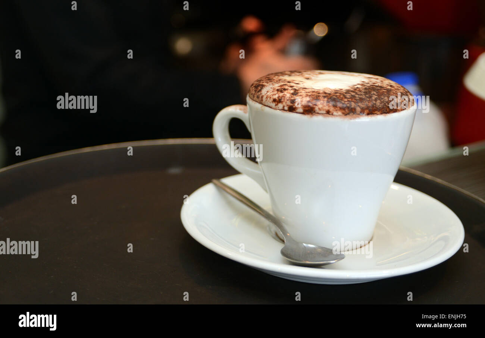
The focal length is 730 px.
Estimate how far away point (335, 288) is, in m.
0.358
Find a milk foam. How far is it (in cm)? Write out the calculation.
Pixel: (329, 93)
Edge pixels: (250, 89), (412, 96)
Size in pixels = sqrt((412 - 250)**2 + (96 - 89)**2) = 162 px
Actual size ~ 8.2 cm
Distance = focal length * actual size / size in pixels = 730 * 8.2 / 162 = 37.0 cm
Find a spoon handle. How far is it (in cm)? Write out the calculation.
Pixel: (252, 205)
Edge pixels: (213, 179), (288, 234)
Size in pixels = sqrt((288 - 213)**2 + (234 - 179)**2) = 93 px
Actual size ~ 5.4 cm
Distance = focal length * actual size / size in pixels = 730 * 5.4 / 93 = 42.4 cm
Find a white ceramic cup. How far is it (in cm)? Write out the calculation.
Pixel: (321, 167)
Edge pixels: (213, 136), (406, 202)
Size in pixels = sqrt((406 - 213)**2 + (202 - 136)**2) = 204 px
Actual size ~ 10.5 cm
Distance = focal length * actual size / size in pixels = 730 * 10.5 / 204 = 37.6 cm
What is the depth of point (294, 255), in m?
0.376
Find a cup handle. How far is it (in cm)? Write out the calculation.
Pixel: (227, 144)
Edge pixels: (222, 109), (265, 190)
Size in pixels = sqrt((265 - 222)**2 + (190 - 109)**2) = 92 px
Actual size ~ 5.4 cm
Distance = focal length * actual size / size in pixels = 730 * 5.4 / 92 = 42.8 cm
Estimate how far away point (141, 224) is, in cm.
42.3
